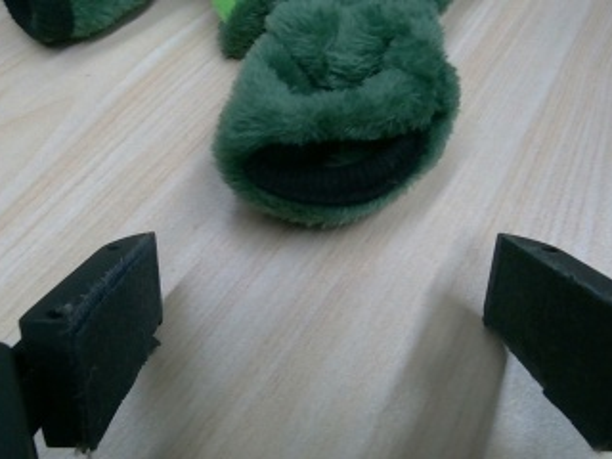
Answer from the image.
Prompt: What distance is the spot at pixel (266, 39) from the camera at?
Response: Its depth is about 10.4cm.

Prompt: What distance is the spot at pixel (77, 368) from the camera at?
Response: Its depth is about 5.6cm.

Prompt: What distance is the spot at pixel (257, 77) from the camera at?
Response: Its depth is about 9.8cm.

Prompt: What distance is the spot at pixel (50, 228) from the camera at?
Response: Its depth is about 11.2cm.

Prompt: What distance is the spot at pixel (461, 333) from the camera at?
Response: Its depth is about 10.3cm.

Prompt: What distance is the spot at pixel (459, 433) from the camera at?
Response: Its depth is about 9.3cm.

